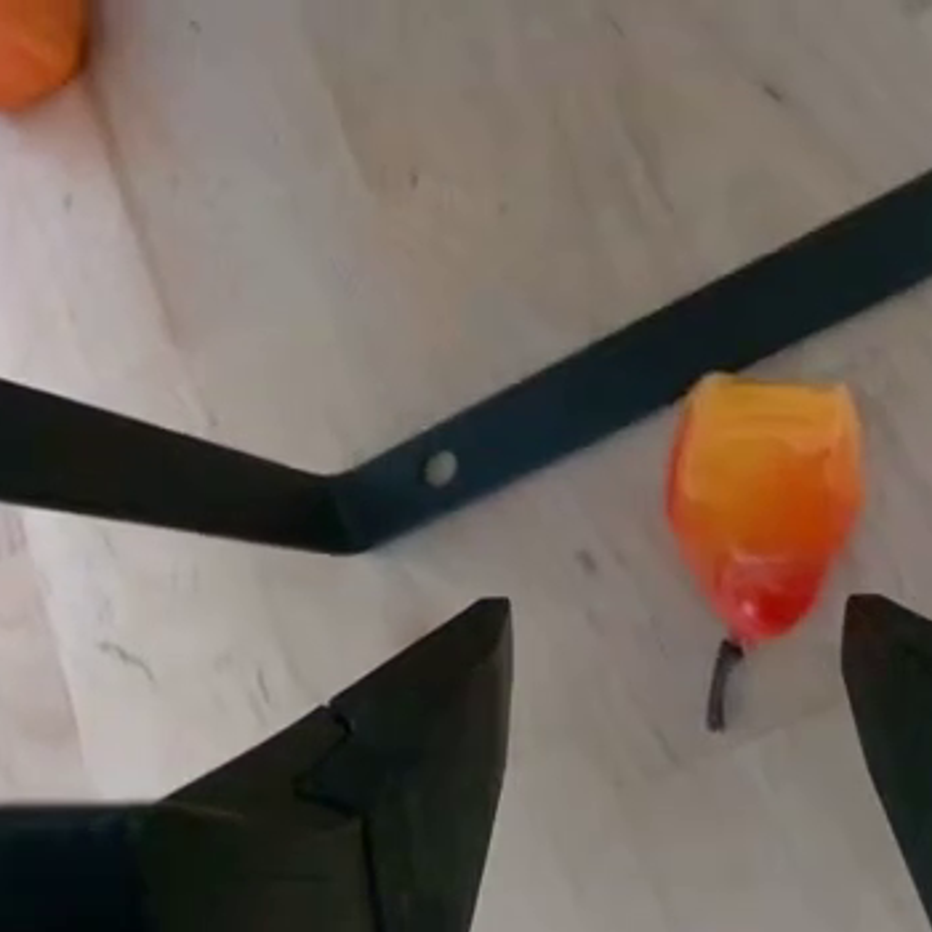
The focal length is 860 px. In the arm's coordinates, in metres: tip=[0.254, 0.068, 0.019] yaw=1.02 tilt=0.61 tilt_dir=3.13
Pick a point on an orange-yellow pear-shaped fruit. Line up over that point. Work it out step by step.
Orange-yellow pear-shaped fruit: at (762, 491)
Going straight down, the gripper lands at: (711, 627)
Gap right in the image ~ 0.011 m
Gap up in the image ~ 0.016 m
Image right, in the arm's axes = (cos(yaw), sin(yaw)) = (cos(1.02), sin(1.02)) = (0.523, 0.852)
Image up, in the arm's axes = (-sin(yaw), cos(yaw)) = (-0.852, 0.523)
Move = gap right * image right + gap up * image up = 0.011 * (0.523, 0.852) + 0.016 * (-0.852, 0.523) = (-0.008, 0.018) m
Goal = tip + move = (0.254, 0.068) + (-0.008, 0.018) = (0.246, 0.086) m
Length of the move = sqrt((-0.008)**2 + 0.018**2) = 0.01970 m
Lined up before moving (within 0.02 m)? 0.01970 < 0.02, so yes
